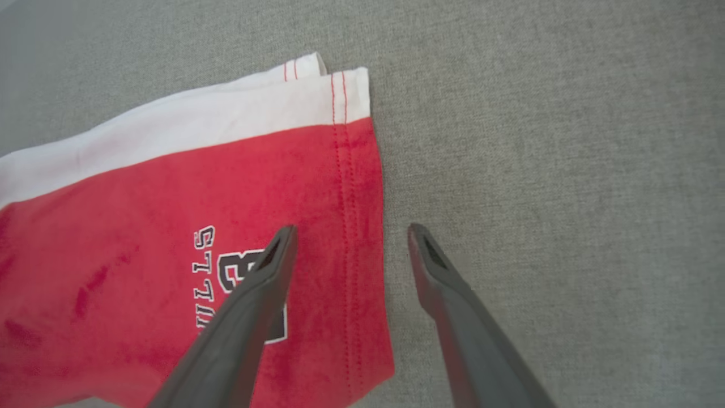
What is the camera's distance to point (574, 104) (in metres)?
0.104

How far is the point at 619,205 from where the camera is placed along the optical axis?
98mm

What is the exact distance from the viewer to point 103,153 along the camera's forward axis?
141mm

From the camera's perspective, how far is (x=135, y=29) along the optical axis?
17.7 centimetres

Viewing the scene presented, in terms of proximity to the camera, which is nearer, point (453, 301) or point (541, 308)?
point (453, 301)

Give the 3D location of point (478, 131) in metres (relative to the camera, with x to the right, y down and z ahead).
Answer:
(0.048, -0.028, 0.112)

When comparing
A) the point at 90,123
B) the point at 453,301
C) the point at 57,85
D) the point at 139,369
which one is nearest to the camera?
the point at 453,301

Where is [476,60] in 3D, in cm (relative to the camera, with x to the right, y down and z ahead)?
(4.9, -5.9, 11.5)

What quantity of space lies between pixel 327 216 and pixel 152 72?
15.0 centimetres

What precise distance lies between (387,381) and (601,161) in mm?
121

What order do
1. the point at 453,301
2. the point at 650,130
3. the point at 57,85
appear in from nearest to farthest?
the point at 453,301 → the point at 650,130 → the point at 57,85

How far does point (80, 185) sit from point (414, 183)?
0.588 ft

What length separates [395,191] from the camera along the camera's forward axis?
0.118 m

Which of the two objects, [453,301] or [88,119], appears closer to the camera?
[453,301]

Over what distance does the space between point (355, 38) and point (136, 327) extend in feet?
0.592

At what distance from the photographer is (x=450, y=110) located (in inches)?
4.54

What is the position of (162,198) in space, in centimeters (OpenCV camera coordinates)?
(-9.7, -0.1, 13.4)

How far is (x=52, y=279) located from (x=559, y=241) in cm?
25.5

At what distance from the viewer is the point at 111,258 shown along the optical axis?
143mm

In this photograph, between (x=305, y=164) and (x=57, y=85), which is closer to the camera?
(x=305, y=164)

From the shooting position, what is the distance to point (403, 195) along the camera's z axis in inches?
4.60

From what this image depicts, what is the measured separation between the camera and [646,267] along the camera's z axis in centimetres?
9.4

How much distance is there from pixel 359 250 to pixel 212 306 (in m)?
0.068
